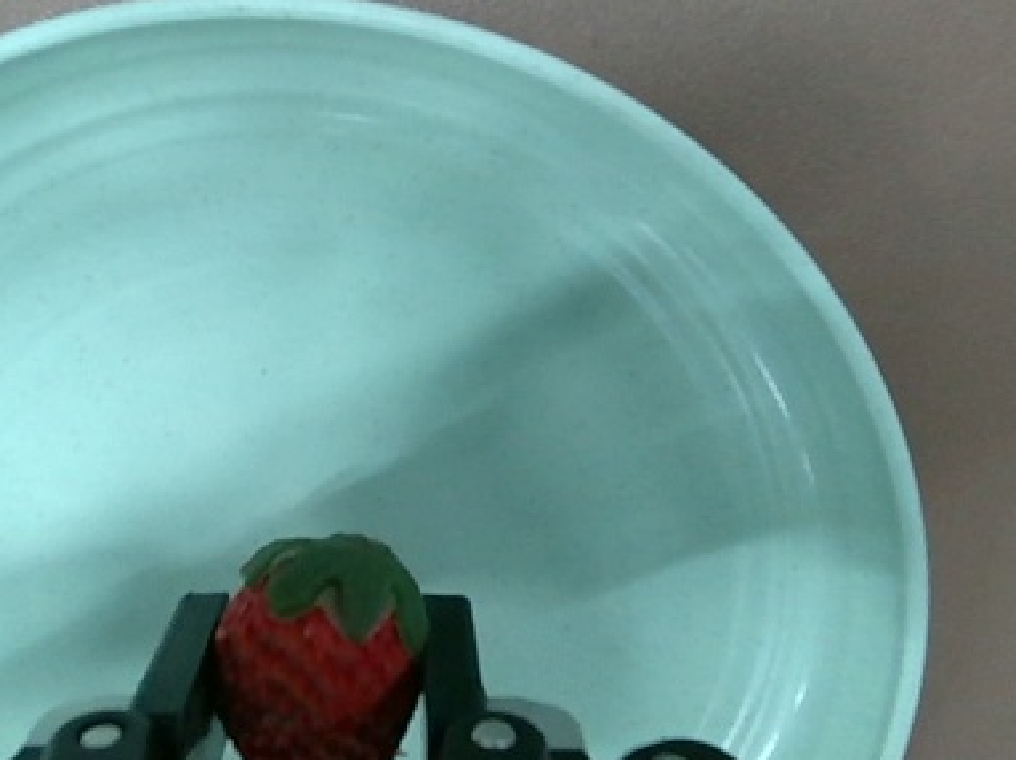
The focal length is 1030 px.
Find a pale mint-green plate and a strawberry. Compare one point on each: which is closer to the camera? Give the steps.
Pale mint-green plate: pixel (168, 283), depth ≈ 16.2 cm
Strawberry: pixel (320, 633), depth ≈ 13.3 cm
Compare the depths: 13.3 < 16.2
Answer: strawberry
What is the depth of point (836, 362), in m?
0.150
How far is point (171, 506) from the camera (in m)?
0.171
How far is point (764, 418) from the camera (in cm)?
16.0
